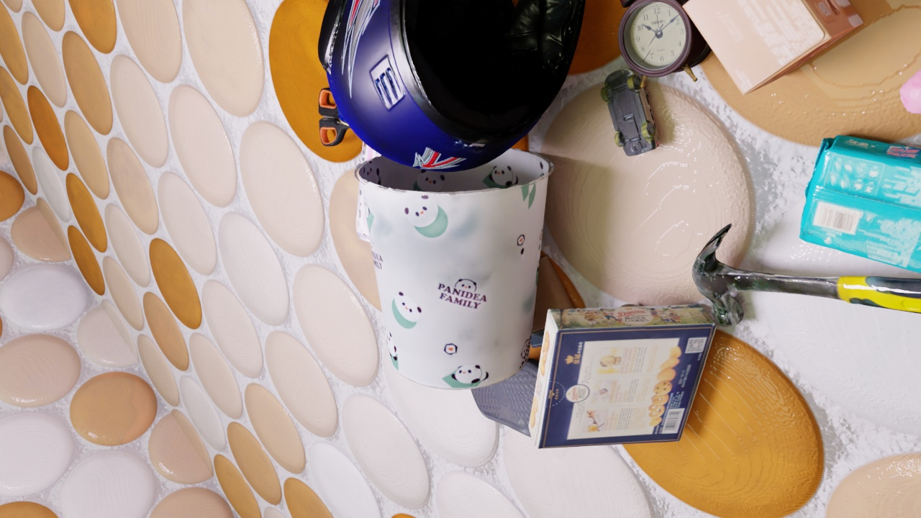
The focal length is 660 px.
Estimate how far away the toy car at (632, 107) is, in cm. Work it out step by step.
Edge pixels: (619, 70), (637, 155)
Physical size ≈ 9.2 cm
Size in the image = √((637 - 619)² + (155 - 70)²) = 87 px
Distance = focal length × physical size / size in the image = 660 × 9.2 / 87 = 69.8 cm
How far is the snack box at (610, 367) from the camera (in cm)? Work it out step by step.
Edge pixels: (537, 375), (701, 375)
Physical size ≈ 18.9 cm
Size in the image = 701 - 537 = 164 px
Distance = focal length × physical size / size in the image = 660 × 18.9 / 164 = 76.1 cm
